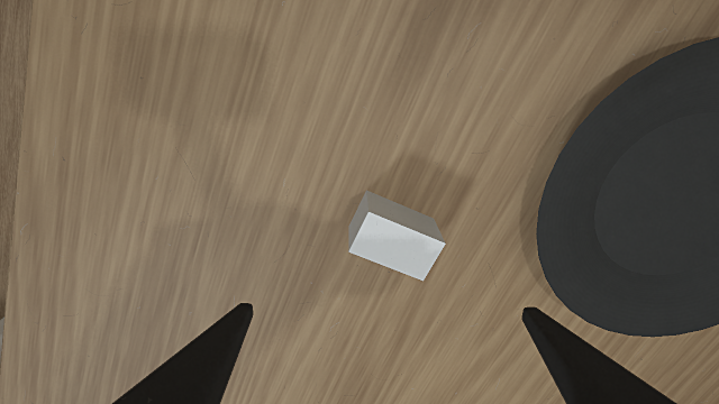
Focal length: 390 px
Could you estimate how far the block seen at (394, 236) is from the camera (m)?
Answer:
0.192 m
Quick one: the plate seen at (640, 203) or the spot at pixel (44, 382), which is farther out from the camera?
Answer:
The spot at pixel (44, 382)
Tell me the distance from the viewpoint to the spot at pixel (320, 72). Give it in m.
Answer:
0.192 m
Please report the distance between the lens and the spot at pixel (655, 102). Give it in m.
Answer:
0.189 m
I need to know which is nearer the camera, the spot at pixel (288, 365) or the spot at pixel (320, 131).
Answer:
The spot at pixel (320, 131)
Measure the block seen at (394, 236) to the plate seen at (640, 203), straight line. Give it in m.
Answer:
0.144 m
